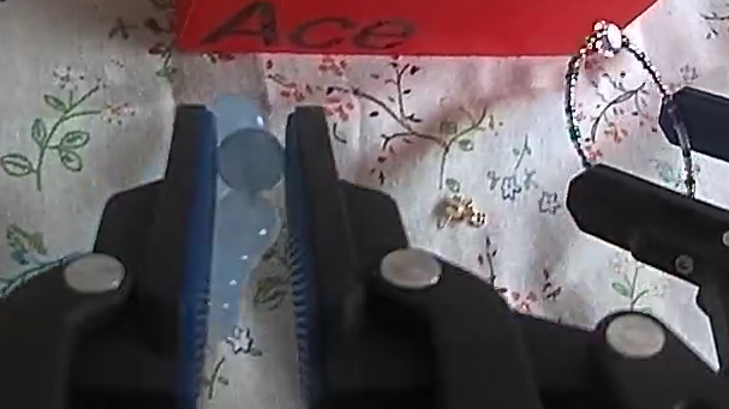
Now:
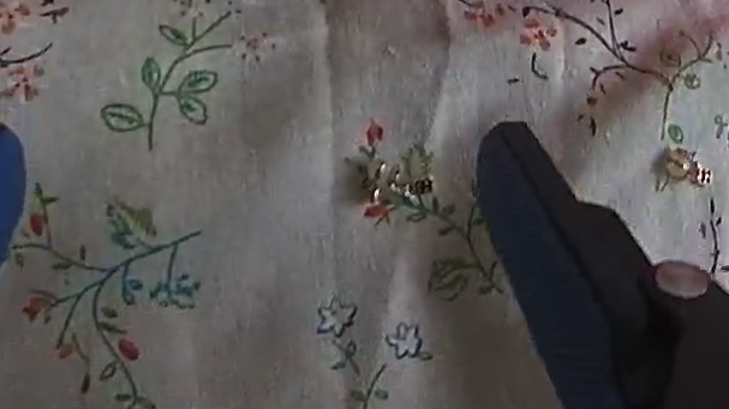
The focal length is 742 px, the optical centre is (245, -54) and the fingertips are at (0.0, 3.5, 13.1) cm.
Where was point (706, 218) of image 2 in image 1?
[483, 251]
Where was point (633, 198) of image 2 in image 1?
[418, 234]
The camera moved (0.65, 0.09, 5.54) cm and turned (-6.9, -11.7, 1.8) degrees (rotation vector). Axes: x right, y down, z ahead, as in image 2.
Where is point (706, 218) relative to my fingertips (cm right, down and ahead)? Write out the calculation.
Same point in image 1: (483, 251)
Lens distortion: too large to triangulate
Estimated depth ≈ 15.7 cm
Right of the camera ≈ 12.1 cm
Down from the camera ≈ 7.1 cm
From the fingertips = (right, down, depth) - fingertips = (12.1, 7.1, 15.7) - (0.0, 3.5, 13.1) = (12.1, 3.6, 2.6) cm
Would closing now pinch that exact spot? no
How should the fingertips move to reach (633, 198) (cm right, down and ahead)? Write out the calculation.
Same point in image 1: (418, 234)
Lens distortion: too large to triangulate
Estimated depth ≈ 15.8 cm
Right of the camera ≈ 9.6 cm
Down from the camera ≈ 6.3 cm
From the fingertips = (right, down, depth) - fingertips = (9.6, 6.3, 15.8) - (0.0, 3.5, 13.1) = (9.6, 2.8, 2.7) cm
Would closing now pinch that exact spot? no
